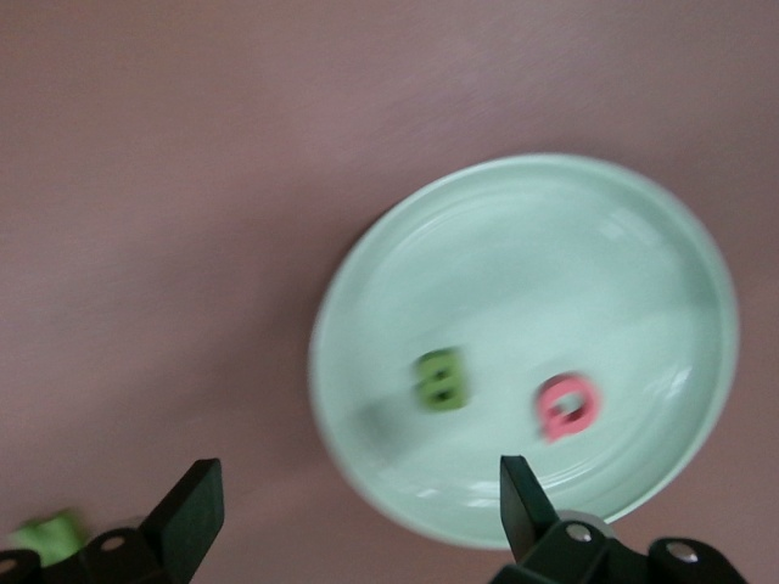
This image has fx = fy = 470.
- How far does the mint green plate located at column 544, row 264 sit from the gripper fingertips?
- 5.2 inches
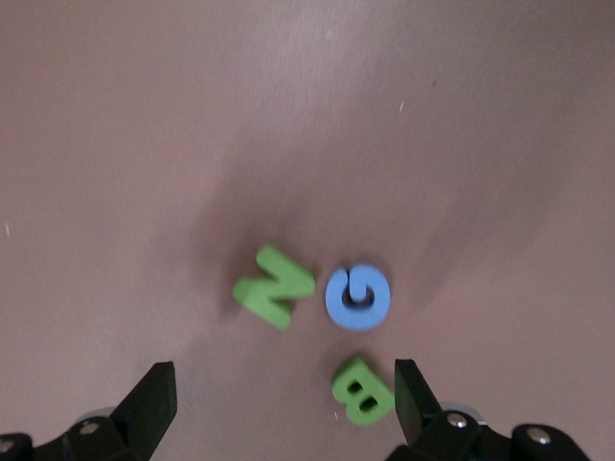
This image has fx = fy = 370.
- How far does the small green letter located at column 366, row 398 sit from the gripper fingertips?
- 2.2 inches
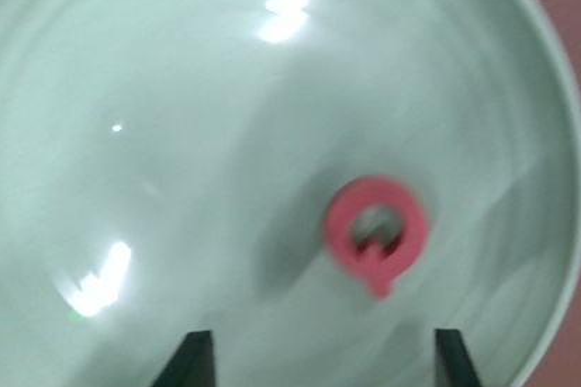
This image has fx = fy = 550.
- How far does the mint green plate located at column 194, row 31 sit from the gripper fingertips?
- 4.1 inches
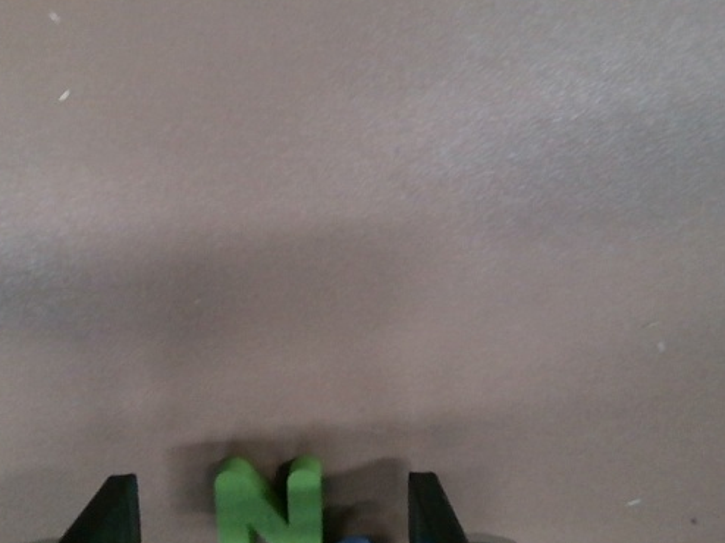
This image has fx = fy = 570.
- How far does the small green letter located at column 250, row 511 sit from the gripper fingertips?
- 0.4 inches
